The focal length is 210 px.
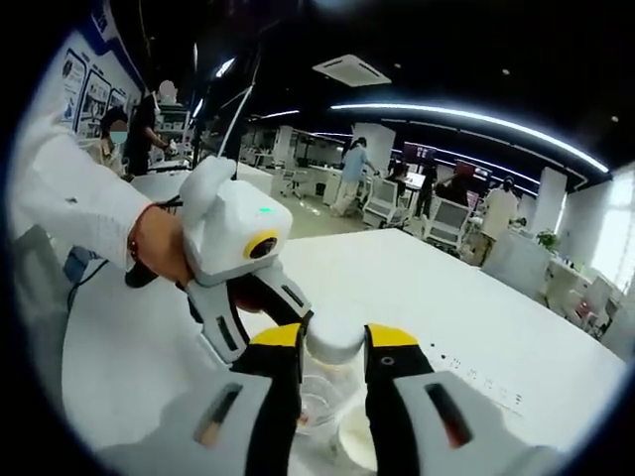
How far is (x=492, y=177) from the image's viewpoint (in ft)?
7.547

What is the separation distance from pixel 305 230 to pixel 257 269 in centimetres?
270.9

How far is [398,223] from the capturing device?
10.008 ft

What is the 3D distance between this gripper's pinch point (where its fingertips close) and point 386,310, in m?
0.303

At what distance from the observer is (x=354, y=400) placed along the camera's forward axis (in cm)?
19.5

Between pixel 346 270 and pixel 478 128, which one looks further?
pixel 478 128

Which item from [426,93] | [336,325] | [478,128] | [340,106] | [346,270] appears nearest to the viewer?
[336,325]

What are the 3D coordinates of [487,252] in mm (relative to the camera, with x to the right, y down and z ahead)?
(1930, 261, 1996)

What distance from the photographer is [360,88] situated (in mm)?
3506

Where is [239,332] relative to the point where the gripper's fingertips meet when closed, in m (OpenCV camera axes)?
(-0.075, 0.017, -0.001)

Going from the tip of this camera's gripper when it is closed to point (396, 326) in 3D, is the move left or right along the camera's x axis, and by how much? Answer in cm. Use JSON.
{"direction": "right", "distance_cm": 11.5}

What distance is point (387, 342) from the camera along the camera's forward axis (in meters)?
0.086

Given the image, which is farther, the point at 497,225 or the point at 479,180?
the point at 479,180

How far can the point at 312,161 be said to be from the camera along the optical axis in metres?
5.320

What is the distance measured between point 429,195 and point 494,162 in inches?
118.20

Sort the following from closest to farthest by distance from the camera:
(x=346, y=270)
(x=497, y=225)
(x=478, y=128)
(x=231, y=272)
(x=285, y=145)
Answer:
(x=231, y=272), (x=346, y=270), (x=497, y=225), (x=478, y=128), (x=285, y=145)

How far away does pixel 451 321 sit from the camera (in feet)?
1.219

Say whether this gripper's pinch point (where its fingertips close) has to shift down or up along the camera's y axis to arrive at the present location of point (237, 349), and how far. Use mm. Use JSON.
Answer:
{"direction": "down", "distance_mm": 28}

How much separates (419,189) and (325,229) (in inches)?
63.47

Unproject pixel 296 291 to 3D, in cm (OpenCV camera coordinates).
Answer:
(-3.0, 5.6, 18.7)

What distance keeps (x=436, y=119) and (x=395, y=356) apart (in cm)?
552.9

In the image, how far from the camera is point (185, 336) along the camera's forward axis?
0.221 m

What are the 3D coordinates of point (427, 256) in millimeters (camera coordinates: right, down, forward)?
(368, 95, 720)

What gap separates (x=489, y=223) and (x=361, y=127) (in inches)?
167.47

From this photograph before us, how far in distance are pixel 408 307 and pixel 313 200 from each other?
14.413ft

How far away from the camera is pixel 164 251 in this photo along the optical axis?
13.5 centimetres

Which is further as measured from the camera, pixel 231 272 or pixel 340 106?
pixel 340 106
